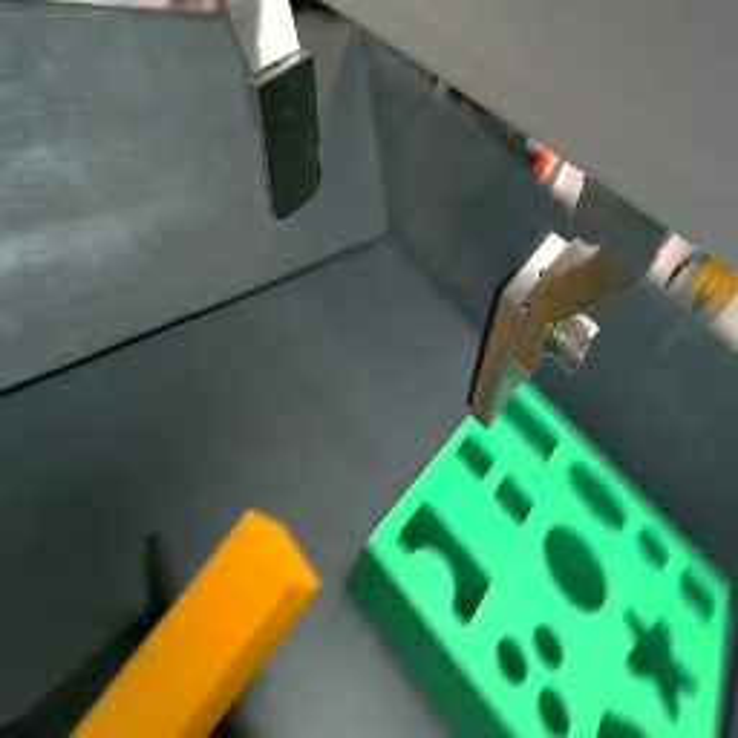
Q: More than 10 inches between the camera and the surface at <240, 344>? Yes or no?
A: Yes.
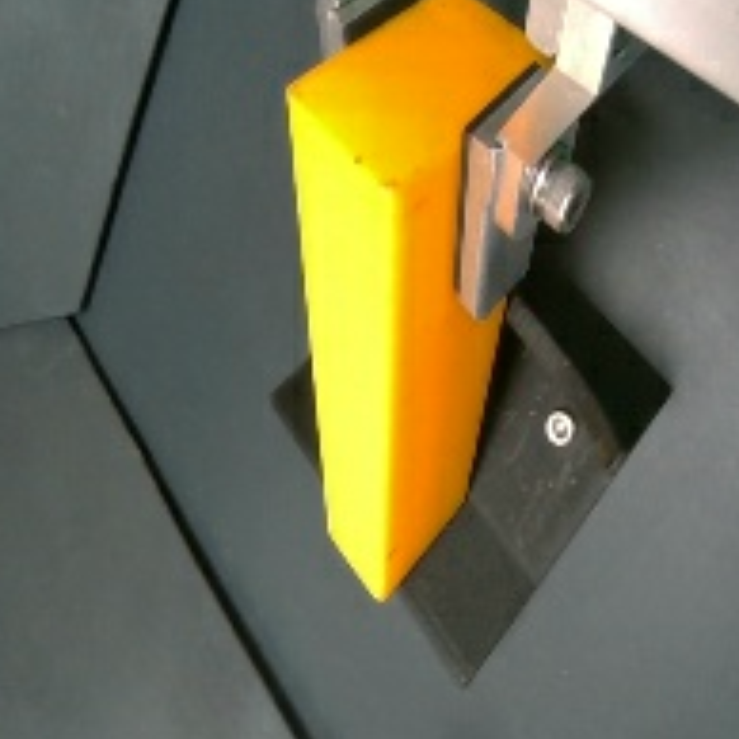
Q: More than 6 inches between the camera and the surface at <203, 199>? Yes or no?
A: Yes.
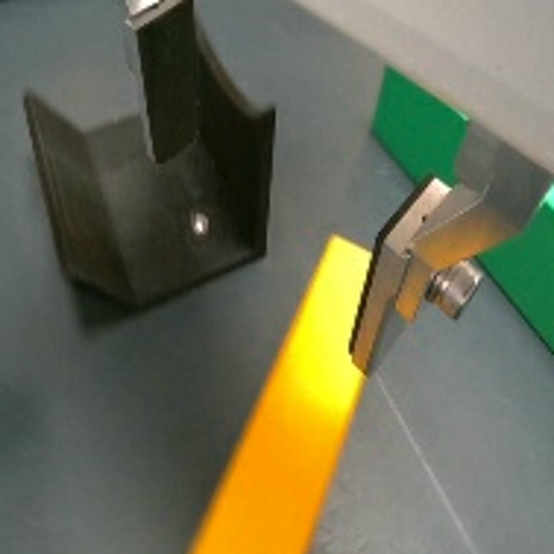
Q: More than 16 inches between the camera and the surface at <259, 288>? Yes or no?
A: No.
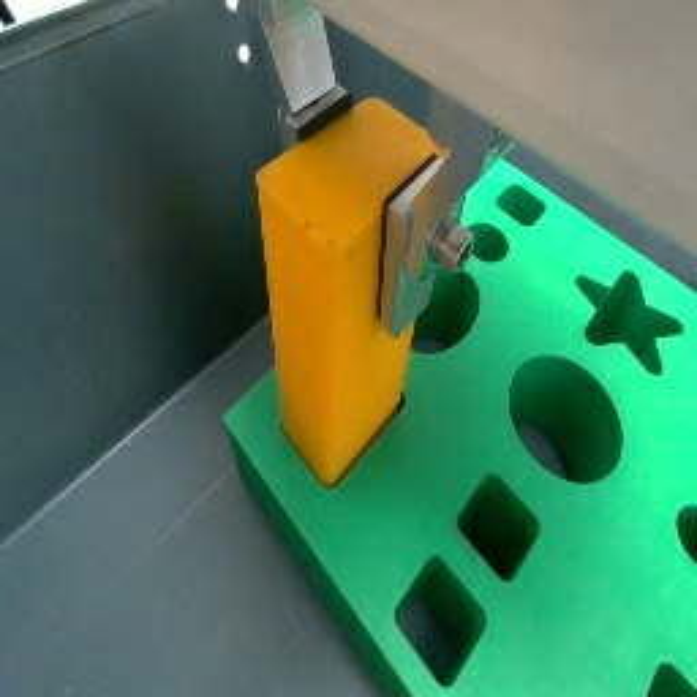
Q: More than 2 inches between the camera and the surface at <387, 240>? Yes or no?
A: Yes.
